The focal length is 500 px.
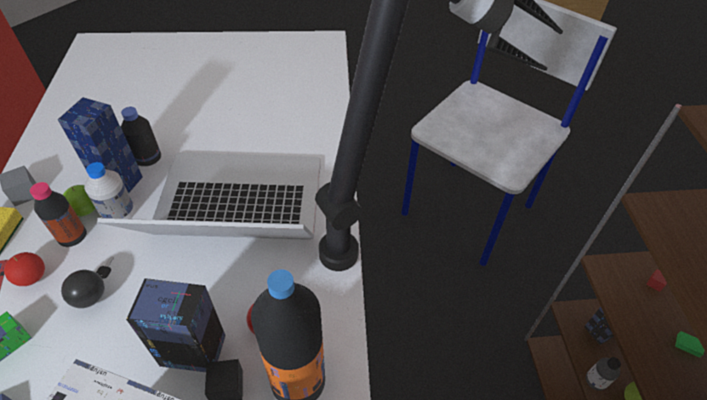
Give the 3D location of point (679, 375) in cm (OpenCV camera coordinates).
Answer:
(75.0, 40.5, 116.0)

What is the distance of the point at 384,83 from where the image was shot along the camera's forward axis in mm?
678

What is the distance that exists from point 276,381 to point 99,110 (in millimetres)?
593

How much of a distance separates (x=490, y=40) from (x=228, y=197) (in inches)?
23.18

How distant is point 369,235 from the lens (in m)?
2.053

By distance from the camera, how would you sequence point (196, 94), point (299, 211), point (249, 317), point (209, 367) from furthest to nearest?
1. point (196, 94)
2. point (299, 211)
3. point (249, 317)
4. point (209, 367)

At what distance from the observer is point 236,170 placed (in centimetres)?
109.2

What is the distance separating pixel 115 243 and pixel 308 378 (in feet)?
1.669

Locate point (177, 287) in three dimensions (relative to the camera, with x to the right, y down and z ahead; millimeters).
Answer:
(-254, 126, 729)

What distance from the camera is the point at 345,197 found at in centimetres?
81.2

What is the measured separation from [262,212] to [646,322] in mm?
974

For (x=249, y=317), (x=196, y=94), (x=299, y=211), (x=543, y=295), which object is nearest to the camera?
(x=249, y=317)

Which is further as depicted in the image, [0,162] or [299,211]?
[0,162]

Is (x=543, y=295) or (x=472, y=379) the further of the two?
(x=543, y=295)

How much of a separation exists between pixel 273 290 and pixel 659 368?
41.03 inches

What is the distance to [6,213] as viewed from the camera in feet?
3.210

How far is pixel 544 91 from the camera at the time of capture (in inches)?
105.35

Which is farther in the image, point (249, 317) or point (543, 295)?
point (543, 295)

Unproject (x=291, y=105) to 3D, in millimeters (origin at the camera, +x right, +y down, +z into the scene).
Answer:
(-155, -236, 1254)

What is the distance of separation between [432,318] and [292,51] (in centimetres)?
104.5

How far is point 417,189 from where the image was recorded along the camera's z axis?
2217 millimetres

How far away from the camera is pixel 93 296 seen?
0.860 m

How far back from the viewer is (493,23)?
0.799 meters
